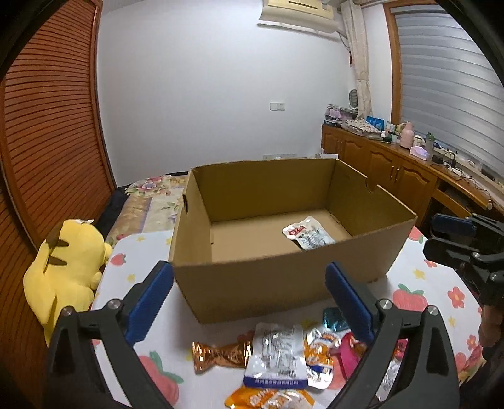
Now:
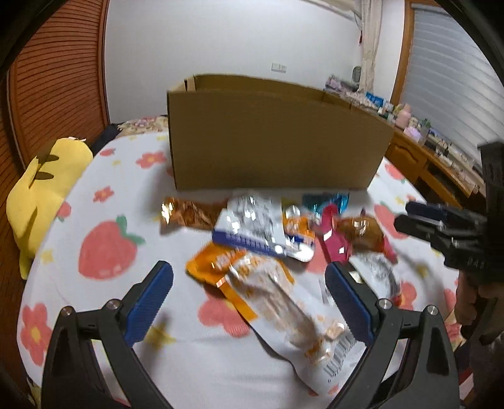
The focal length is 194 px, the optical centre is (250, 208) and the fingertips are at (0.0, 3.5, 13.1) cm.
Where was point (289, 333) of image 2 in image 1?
out of view
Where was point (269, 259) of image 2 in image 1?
[293, 393]
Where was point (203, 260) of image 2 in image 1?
[238, 397]
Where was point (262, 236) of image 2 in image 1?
[287, 374]
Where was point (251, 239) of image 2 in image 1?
[277, 379]
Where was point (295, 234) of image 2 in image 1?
[315, 364]
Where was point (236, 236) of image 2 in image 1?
[264, 380]
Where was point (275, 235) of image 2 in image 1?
[297, 369]
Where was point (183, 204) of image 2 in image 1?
[212, 350]
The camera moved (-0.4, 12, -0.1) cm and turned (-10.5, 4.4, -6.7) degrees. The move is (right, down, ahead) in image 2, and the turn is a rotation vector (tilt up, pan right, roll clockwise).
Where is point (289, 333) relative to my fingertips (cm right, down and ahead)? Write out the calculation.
Match in image 1: out of view, so can't triangulate
Estimated depth ≈ 11.4 cm
Right of the camera ≈ 2.8 cm
Down from the camera ≈ 8.8 cm
Offset = (right, down, depth) - fingertips = (2.8, 8.8, 11.4) - (0.0, 3.5, 13.1) = (2.8, 5.3, -1.7) cm
Between the fingers? no
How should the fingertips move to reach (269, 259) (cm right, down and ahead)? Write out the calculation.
Match in image 1: (293, 393)
Lens distortion: too large to triangulate
Estimated depth ≈ 15.8 cm
Right of the camera = (x - centre x) * depth / focal length = (269 - 250) * 15.8 / 194 = 1.5 cm
Down from the camera = (y - centre y) * depth / focal length = (259 - 208) * 15.8 / 194 = 4.2 cm
Offset = (right, down, depth) - fingertips = (1.5, 4.2, 15.8) - (0.0, 3.5, 13.1) = (1.5, 0.7, 2.7) cm
Between the fingers? no
